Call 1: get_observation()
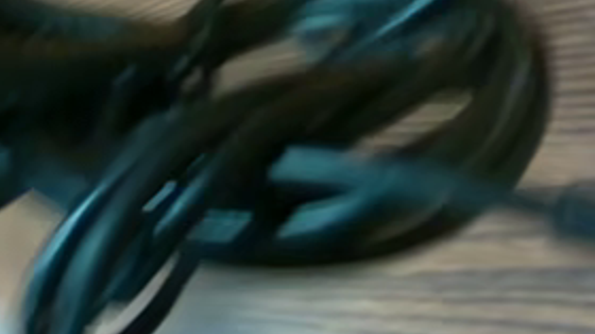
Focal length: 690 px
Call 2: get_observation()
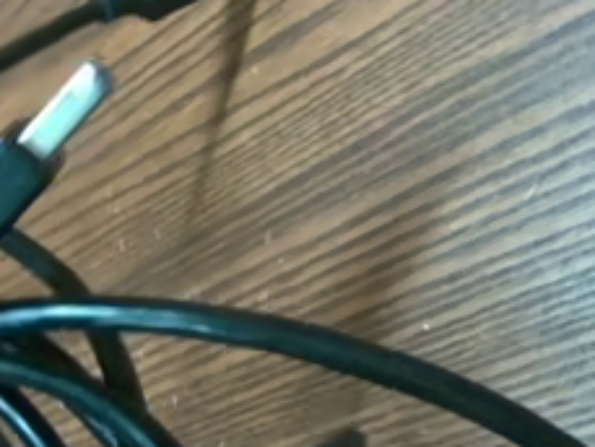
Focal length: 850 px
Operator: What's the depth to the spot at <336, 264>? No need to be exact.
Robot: About 19 cm.
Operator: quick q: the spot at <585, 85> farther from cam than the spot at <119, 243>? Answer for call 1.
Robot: Yes.
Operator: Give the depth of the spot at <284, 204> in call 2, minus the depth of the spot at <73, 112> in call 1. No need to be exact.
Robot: 5 cm.
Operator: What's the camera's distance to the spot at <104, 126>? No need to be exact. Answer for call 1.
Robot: About 15 cm.
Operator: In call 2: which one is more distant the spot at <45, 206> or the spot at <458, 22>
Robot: The spot at <45, 206>.
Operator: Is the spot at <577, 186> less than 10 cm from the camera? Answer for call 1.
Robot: No.
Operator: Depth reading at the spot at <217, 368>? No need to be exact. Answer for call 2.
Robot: About 20 cm.
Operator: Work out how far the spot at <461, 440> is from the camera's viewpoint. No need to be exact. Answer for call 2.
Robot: About 17 cm.
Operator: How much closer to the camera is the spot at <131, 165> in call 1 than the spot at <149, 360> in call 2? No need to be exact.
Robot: 10 cm.
